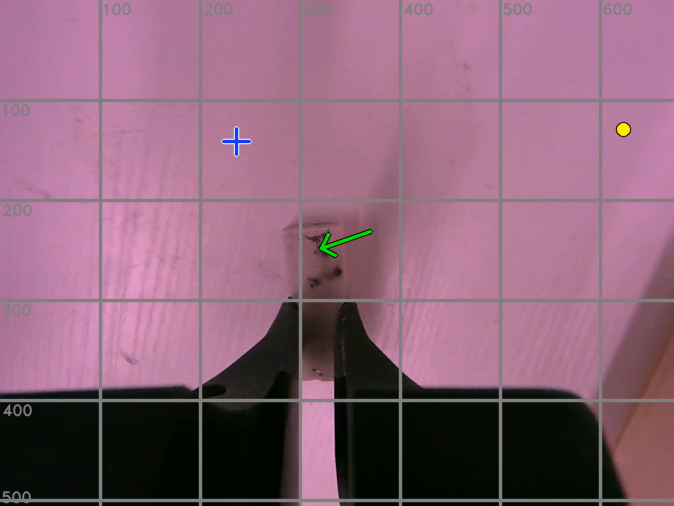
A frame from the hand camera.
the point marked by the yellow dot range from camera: 13.9 centimeters
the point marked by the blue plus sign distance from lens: 13.7 centimeters
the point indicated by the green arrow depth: 14.3 centimeters
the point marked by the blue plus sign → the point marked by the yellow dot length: 13.0 centimeters
